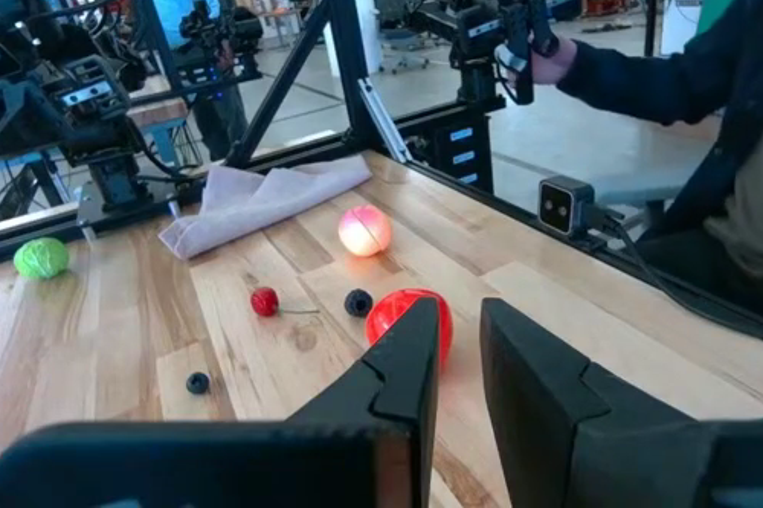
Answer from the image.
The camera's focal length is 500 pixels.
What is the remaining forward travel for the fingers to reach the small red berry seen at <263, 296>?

271 mm forward.

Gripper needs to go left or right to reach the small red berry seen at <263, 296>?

I'd say left.

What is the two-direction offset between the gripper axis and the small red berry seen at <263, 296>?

Move 143 mm left and 130 mm down.

